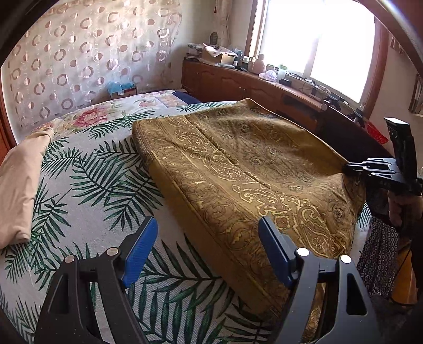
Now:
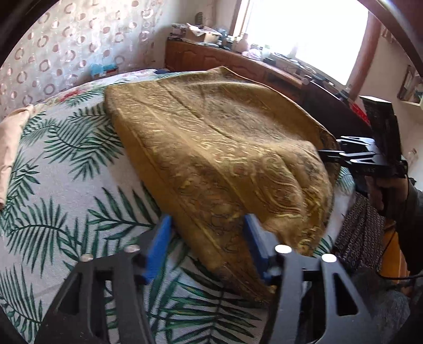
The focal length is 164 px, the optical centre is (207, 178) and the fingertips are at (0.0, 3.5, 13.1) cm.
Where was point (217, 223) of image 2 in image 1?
[265, 273]
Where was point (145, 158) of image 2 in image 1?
[190, 213]
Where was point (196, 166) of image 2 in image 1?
[243, 221]
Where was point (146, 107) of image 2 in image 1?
[181, 151]
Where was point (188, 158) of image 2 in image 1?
[235, 214]
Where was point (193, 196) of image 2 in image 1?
[243, 250]
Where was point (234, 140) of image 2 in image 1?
[272, 190]
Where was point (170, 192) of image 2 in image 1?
[220, 247]
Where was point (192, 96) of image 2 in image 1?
[224, 136]
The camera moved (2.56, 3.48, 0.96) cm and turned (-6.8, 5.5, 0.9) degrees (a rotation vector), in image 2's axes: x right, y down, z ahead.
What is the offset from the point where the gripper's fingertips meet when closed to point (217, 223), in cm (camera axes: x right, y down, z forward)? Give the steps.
Same point in image 1: (265, 273)
Lens distortion: too large to triangulate
Depth ≈ 10.7 cm
Right of the camera = (x − centre x) × depth / focal length = (217 − 207) × 10.7 / 164 = 0.7 cm
Down from the camera = (y − centre y) × depth / focal length = (223 − 178) × 10.7 / 164 = 2.9 cm
Offset = (right, down, depth) − fingertips = (0.7, 2.9, 10.7) − (0.0, 3.5, 13.1) = (0.7, -0.6, -2.4) cm
Between the fingers? maybe
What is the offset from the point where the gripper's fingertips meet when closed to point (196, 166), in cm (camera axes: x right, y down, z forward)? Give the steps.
Same point in image 1: (243, 221)
Lens distortion: too large to triangulate
Depth ≈ 12.2 cm
Right of the camera = (x − centre x) × depth / focal length = (196 − 207) × 12.2 / 164 = -0.8 cm
Down from the camera = (y − centre y) × depth / focal length = (166 − 178) × 12.2 / 164 = -0.9 cm
Offset = (right, down, depth) − fingertips = (-0.8, -0.9, 12.2) − (0.0, 3.5, 13.1) = (-0.8, -4.4, -0.9) cm
Between the fingers? no
